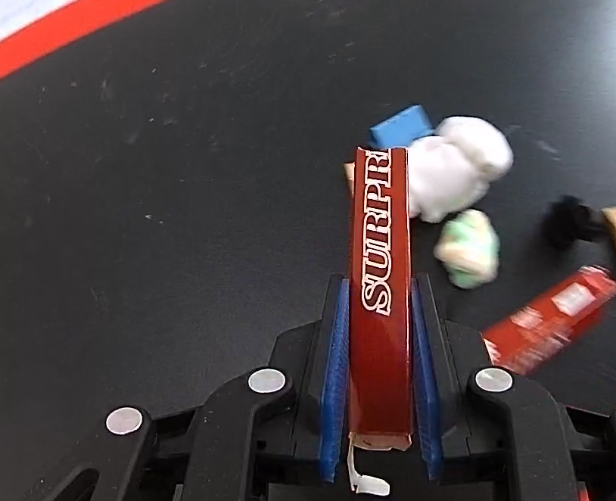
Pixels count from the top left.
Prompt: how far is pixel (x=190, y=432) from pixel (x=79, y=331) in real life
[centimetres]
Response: My estimate is 17.6 cm.

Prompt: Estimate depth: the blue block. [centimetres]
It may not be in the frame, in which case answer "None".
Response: Around 24.5 cm.

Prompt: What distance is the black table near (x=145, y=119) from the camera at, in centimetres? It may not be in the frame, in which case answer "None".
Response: Looks like 28.3 cm.

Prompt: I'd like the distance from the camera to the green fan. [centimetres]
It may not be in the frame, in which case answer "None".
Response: None

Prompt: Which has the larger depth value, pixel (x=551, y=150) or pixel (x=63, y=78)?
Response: Pixel (x=63, y=78) is further.

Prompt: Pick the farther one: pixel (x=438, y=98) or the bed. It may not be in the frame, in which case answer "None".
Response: None

